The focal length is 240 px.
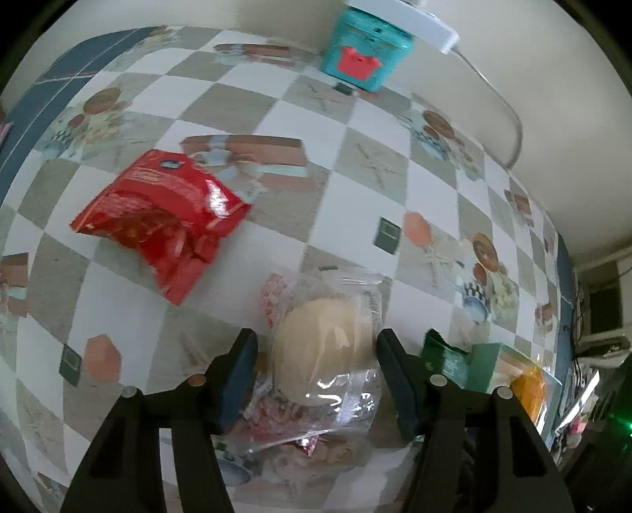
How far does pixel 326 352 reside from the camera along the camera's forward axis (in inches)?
3.97

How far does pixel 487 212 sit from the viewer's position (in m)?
0.231

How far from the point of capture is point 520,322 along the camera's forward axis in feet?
0.707

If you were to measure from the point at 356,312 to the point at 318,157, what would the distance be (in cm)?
12.1

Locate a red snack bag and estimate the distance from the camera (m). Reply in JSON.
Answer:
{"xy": [158, 221], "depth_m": 0.098}

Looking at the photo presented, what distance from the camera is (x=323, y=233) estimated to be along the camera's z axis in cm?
15.7

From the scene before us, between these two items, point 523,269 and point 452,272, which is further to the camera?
point 523,269

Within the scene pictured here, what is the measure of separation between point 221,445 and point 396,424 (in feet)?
0.393

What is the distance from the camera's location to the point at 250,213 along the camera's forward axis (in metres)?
0.145

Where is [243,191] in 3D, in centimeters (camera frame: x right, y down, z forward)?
(-4.7, -5.2, 14.7)

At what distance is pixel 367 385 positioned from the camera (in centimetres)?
10.2

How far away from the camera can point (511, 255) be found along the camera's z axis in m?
0.233

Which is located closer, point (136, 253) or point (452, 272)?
point (136, 253)

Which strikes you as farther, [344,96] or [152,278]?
[344,96]

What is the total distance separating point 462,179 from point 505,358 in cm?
20.0

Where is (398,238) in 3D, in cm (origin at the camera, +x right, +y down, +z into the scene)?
(6.3, -2.4, 17.5)

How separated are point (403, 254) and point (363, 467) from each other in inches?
6.38

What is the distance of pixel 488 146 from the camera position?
0.914 feet
